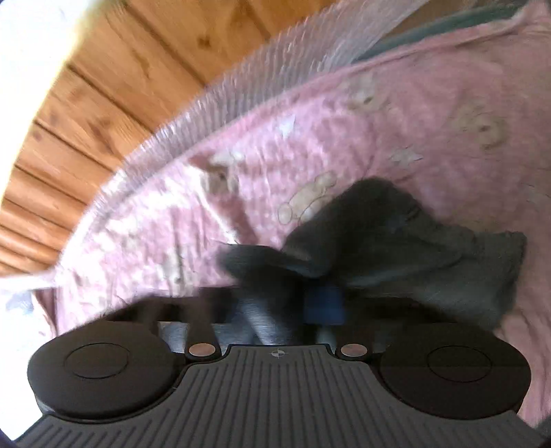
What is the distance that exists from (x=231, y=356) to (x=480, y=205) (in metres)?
0.20

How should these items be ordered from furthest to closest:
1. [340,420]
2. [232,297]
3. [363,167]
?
[363,167]
[232,297]
[340,420]

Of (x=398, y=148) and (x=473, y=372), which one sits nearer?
(x=473, y=372)

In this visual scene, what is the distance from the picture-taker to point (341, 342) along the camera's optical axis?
0.06 m

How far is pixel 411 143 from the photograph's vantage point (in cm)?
19.3

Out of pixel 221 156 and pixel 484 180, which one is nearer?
pixel 484 180

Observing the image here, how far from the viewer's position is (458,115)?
0.18 meters

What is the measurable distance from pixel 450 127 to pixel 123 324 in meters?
0.26

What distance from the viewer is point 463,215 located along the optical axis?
0.518 ft

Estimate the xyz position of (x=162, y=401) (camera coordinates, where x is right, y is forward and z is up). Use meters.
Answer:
(-0.025, 0.042, -0.036)

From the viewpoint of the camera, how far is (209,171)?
269 millimetres

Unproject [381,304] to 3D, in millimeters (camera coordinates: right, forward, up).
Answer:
(34, 82, -25)

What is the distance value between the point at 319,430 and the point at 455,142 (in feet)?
0.75

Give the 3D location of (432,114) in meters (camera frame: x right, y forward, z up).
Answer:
(0.139, 0.190, 0.109)

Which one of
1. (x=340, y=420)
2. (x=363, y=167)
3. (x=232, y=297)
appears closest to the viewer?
(x=340, y=420)

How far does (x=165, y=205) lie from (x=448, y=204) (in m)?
0.29

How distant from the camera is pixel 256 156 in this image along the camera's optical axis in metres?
0.25

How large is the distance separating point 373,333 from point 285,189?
18.0 cm

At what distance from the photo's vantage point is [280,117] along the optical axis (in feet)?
0.81

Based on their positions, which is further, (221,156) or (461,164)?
(221,156)

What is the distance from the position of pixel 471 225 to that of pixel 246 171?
210 mm

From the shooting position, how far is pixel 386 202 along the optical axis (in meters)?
0.16

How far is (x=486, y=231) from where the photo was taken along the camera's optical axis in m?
0.14
